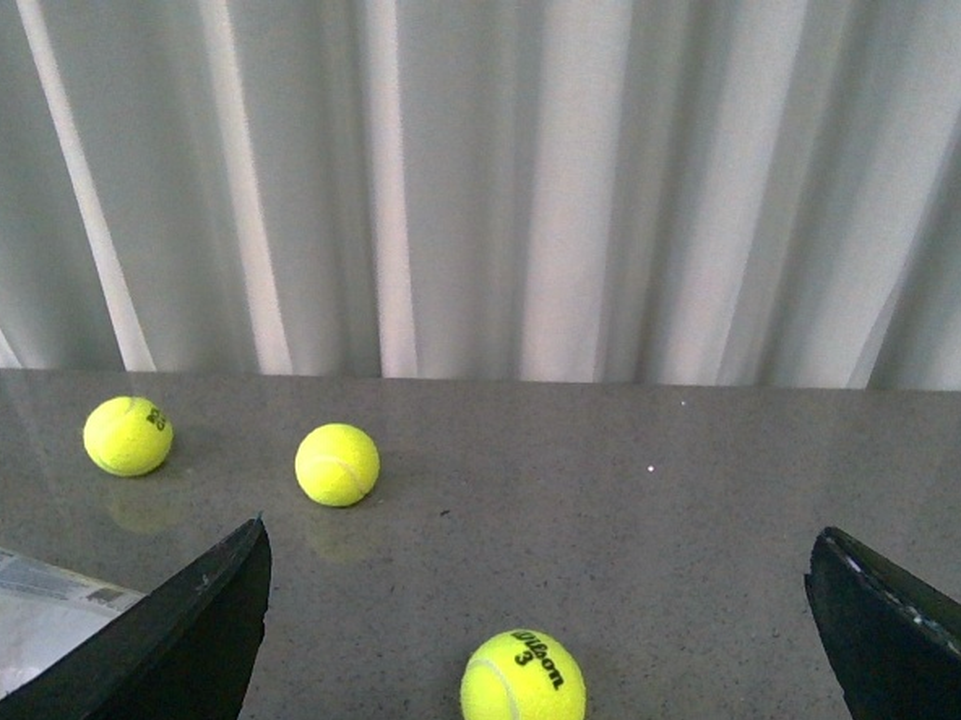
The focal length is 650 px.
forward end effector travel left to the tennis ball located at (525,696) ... 0.13 metres.
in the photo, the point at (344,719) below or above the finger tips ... Below.
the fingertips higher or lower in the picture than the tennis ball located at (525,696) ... Higher.
